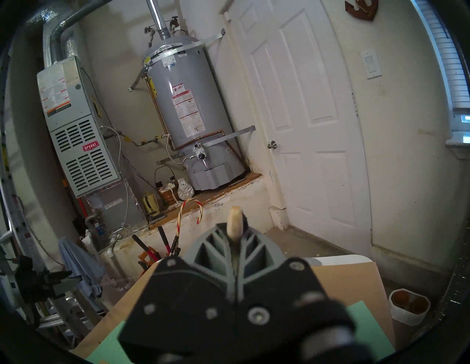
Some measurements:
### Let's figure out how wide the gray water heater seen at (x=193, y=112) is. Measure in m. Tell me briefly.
Just about 0.595 metres.

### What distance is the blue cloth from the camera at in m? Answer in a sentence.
It's 0.903 metres away.

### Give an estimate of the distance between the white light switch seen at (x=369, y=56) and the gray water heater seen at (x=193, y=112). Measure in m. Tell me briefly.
Somewhere around 1.323 metres.

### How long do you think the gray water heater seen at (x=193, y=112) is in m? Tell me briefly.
Best guess, 1.231 metres.

